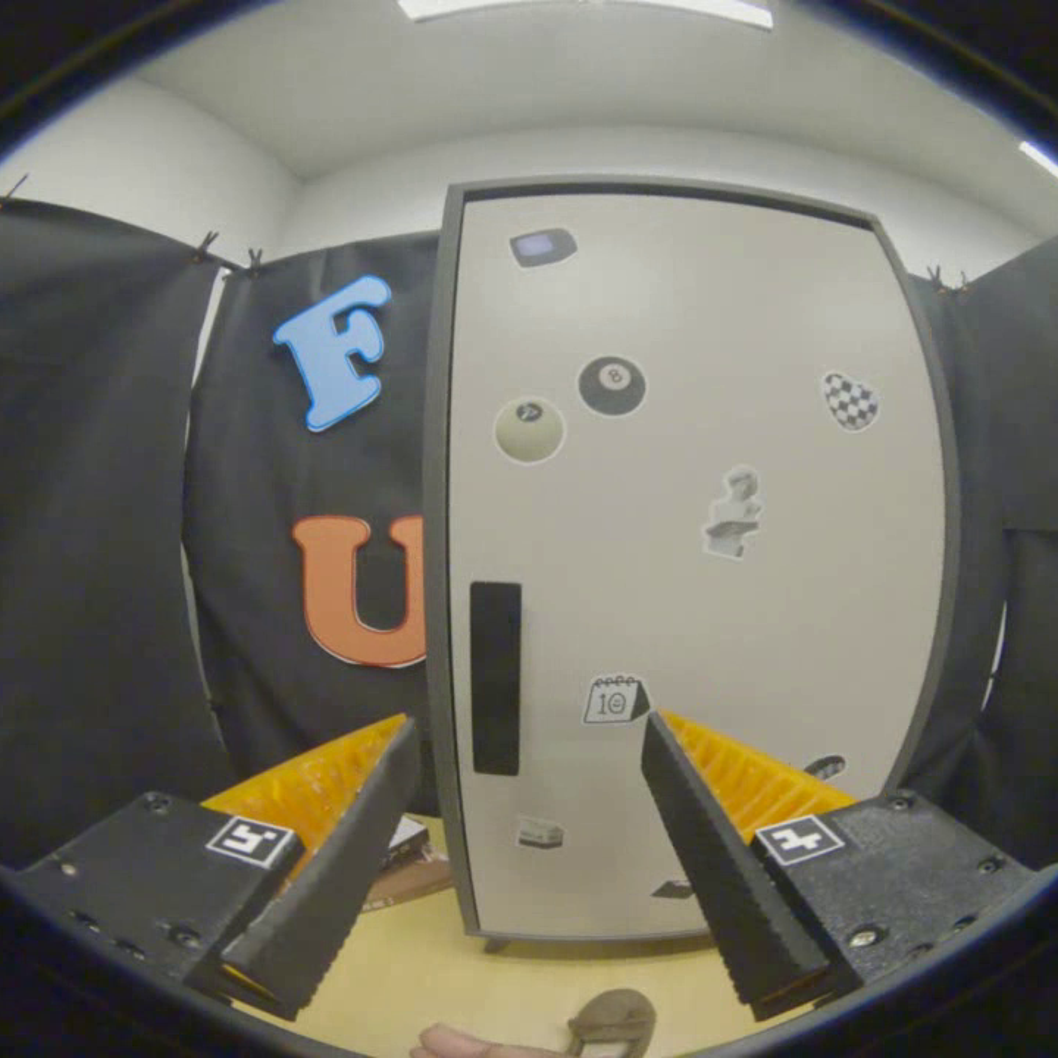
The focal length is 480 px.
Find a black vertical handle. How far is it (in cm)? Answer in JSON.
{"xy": [495, 675], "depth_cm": 30.7}
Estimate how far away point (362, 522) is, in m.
0.849
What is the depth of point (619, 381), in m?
0.283
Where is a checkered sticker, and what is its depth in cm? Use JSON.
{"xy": [848, 400], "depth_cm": 25.7}
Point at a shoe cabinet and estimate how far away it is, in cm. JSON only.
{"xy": [692, 575], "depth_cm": 28.4}
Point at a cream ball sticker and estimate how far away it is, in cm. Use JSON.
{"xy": [529, 429], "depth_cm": 29.4}
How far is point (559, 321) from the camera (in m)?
0.286
